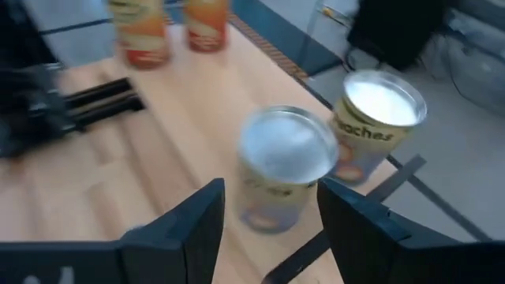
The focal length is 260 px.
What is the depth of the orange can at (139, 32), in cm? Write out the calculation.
Real size ≈ 5.7 cm
Edge pixels: (117, 35), (165, 29)
Size in pixels = √((165 - 117)² + (35 - 29)²) = 48 px
Distance from the camera = focal length × real size / size in pixels = 260 × 5.7 / 48 = 30.9 cm
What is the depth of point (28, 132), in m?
0.414
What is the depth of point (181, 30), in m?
0.414
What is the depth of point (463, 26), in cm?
206.5
